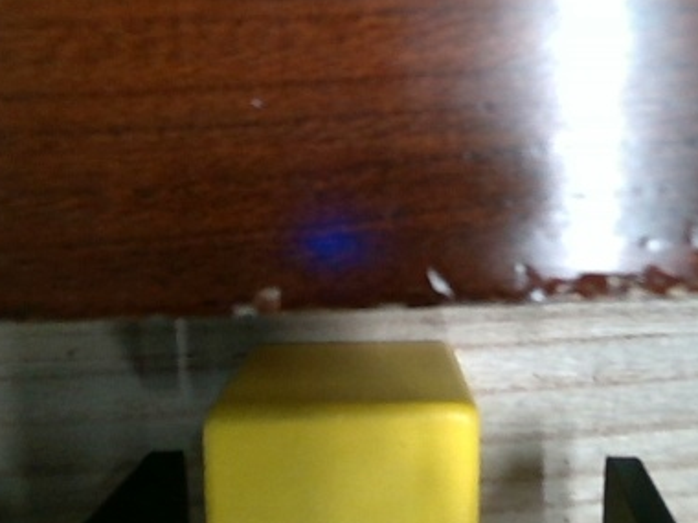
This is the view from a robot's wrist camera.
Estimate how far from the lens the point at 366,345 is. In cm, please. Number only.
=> 16.8
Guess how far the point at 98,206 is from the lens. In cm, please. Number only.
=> 8.6
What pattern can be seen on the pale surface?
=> It has a wood-grain pattern of lines running across it.
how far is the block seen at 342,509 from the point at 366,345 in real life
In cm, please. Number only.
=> 4.7
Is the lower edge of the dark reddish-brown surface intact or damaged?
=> It is damaged, with chips along the edge.
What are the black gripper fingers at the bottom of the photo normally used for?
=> They are used for grasping and holding objects.
